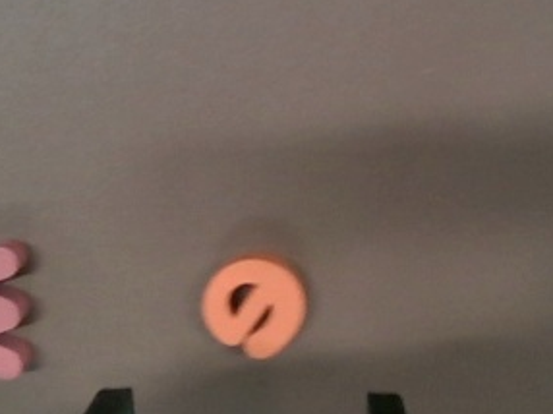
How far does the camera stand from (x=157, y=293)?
0.661ft

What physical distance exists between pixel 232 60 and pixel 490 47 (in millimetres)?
65

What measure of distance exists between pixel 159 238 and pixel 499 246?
0.089 m

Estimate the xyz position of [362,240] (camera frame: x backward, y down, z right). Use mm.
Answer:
(-197, 9, 23)

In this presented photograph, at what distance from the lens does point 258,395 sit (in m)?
0.208

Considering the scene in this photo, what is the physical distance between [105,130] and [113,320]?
0.051 meters

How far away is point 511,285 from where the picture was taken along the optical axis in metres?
0.199

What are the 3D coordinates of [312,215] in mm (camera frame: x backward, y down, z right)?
(-196, 2, 9)

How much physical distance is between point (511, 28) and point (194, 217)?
9.4cm

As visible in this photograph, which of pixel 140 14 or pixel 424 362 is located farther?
pixel 424 362

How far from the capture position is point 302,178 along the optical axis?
0.194 m

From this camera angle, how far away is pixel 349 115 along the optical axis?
0.621 ft

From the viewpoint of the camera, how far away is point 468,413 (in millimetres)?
208

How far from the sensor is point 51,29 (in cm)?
18.6

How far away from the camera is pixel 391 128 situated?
0.190m

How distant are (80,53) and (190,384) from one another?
0.093 metres

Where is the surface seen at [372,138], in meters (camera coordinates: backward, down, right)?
(-0.191, -0.018, 0.025)

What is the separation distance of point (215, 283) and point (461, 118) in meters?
0.076

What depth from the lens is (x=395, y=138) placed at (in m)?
0.190
